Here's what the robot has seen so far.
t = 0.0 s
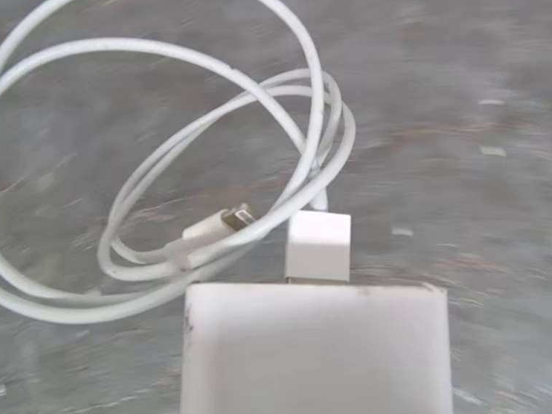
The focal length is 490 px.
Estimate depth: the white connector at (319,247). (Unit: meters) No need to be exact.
0.10 m
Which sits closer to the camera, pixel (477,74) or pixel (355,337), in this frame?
pixel (355,337)
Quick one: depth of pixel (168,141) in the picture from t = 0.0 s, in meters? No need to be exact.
0.25 m
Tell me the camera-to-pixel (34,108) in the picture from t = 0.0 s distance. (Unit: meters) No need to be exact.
0.26 m
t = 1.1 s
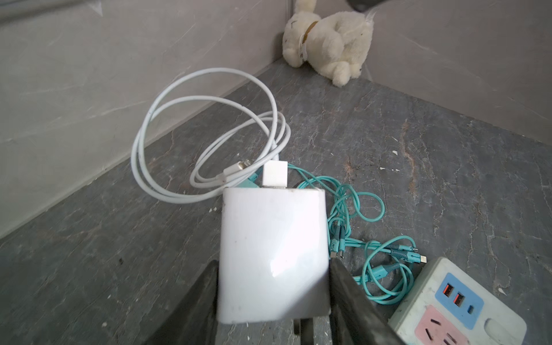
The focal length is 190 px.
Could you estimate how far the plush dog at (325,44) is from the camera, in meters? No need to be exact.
0.40 m
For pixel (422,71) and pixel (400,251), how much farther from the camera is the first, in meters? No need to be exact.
0.22 m
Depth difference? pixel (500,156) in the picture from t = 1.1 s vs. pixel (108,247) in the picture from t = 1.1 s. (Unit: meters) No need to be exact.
0.06 m
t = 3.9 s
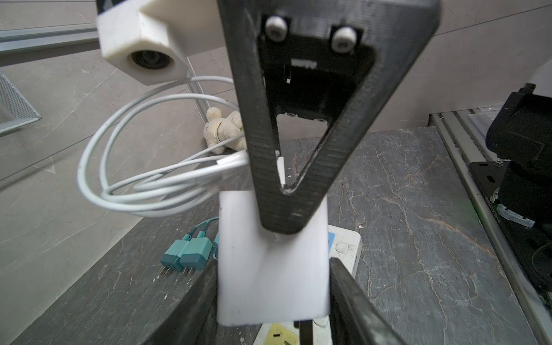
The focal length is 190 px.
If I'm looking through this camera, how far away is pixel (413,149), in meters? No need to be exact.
0.42 m
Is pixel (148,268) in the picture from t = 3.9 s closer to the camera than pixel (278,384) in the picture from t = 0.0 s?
no
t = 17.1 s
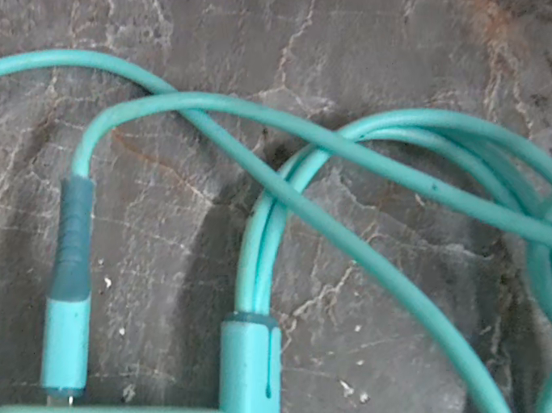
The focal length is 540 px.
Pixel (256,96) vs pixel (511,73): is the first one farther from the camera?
no
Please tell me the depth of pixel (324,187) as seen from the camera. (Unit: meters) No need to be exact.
0.14 m
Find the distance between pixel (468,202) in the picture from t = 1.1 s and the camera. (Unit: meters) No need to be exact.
0.29 m
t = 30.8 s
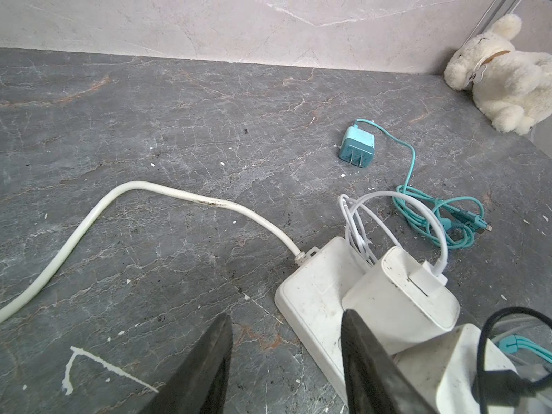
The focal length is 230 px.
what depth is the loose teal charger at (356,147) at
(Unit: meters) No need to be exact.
0.29 m
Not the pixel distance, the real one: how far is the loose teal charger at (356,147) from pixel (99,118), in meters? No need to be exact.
0.31 m
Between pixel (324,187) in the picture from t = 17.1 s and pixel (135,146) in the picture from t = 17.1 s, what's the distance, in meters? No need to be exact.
0.04 m
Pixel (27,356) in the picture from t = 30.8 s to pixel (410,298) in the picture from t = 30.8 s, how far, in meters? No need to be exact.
0.24 m
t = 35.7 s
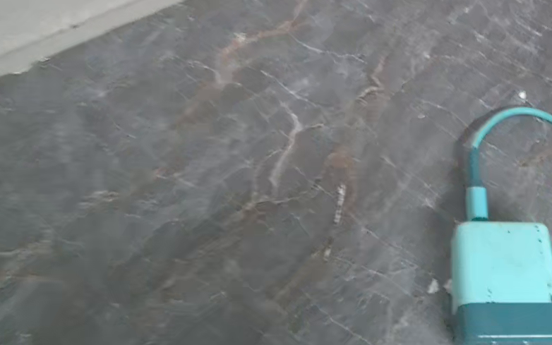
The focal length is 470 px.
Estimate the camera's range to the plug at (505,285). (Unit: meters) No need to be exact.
0.17 m
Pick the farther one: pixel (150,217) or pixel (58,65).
pixel (58,65)
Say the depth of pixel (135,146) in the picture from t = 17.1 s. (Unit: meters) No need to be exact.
0.12 m
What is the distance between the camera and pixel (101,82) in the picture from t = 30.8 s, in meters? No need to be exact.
0.31 m
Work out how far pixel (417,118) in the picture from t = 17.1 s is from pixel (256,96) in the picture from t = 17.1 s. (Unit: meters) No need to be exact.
0.04 m
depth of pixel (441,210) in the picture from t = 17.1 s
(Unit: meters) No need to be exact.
0.14 m
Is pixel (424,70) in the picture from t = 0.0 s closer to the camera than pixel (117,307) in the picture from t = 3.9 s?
yes
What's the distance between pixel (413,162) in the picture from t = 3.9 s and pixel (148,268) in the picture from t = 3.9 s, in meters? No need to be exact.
0.57 m
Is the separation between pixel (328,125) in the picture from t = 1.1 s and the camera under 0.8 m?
yes
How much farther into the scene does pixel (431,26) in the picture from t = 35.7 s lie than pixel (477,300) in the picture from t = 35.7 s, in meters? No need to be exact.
0.09 m
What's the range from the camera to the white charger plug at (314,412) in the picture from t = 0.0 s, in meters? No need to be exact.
0.08 m
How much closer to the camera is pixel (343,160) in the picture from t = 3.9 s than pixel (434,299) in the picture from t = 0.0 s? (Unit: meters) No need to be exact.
0.02 m
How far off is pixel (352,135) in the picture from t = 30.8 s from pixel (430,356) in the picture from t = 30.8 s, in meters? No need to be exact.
0.24 m
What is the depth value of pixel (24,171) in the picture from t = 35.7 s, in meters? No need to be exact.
0.27 m
